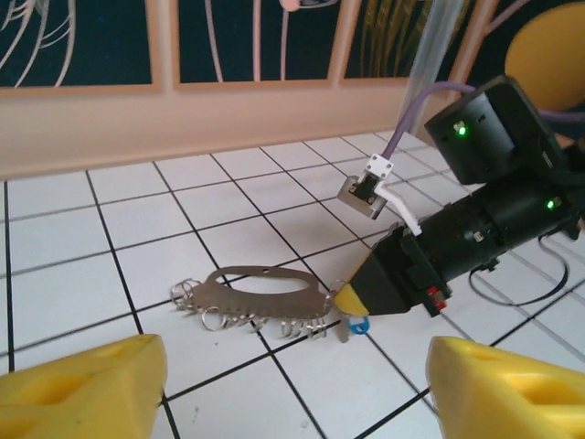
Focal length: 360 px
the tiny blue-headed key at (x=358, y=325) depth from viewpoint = 0.358 m.
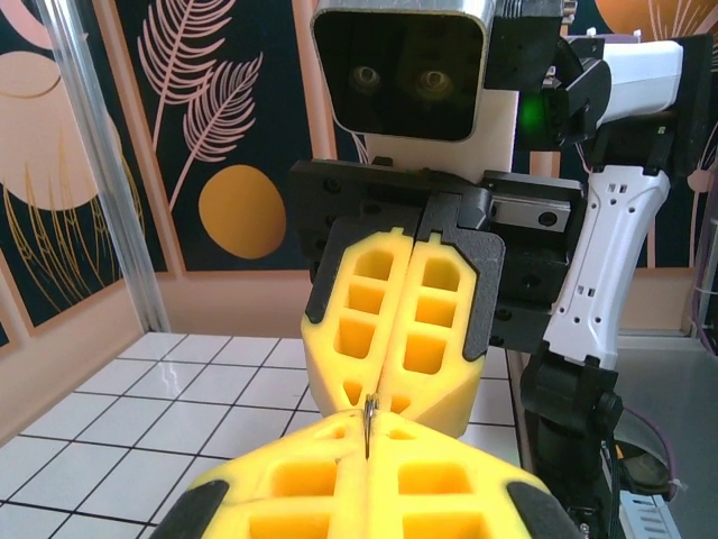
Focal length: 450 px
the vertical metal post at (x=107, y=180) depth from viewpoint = 0.840 m.
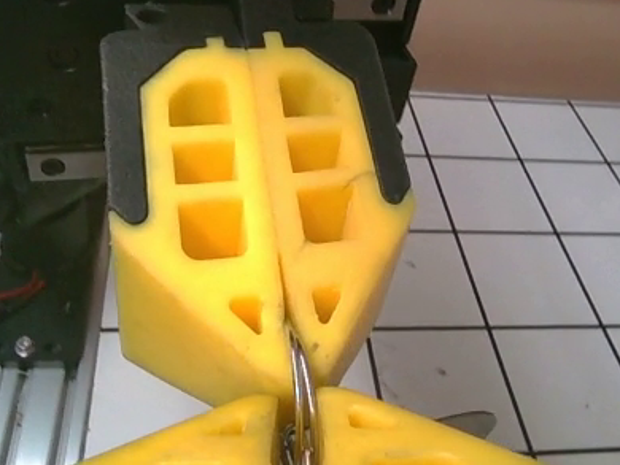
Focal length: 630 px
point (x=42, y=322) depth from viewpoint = 0.439 m.
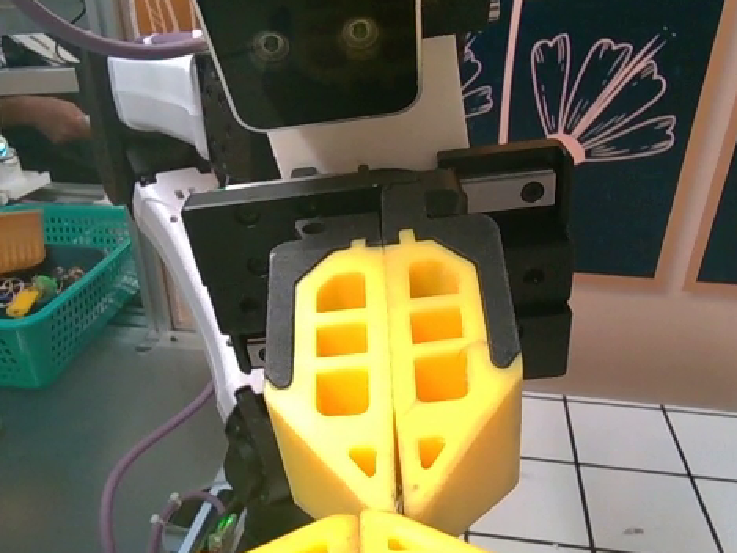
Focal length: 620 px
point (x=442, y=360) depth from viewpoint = 0.122 m.
